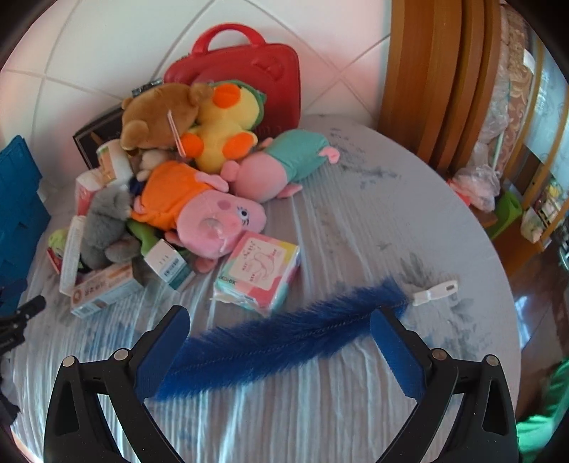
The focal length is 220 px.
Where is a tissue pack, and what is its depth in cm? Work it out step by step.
Location: (260, 271)
Edge pixels: (246, 308), (268, 236)
Size in the image = √((268 − 246)² + (308 − 236)²) = 75 px
True size ≈ 8.2 cm
Depth = focal length × true size ÷ size in the image = 220 × 8.2 ÷ 75 = 24.1 cm
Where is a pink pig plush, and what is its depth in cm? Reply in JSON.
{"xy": [210, 221], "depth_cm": 22.9}
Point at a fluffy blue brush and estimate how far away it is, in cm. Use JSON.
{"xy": [285, 342], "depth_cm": 20.1}
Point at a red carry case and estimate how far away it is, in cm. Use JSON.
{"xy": [245, 68], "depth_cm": 31.5}
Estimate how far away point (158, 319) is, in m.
0.229
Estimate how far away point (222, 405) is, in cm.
17.0
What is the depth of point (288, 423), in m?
0.159
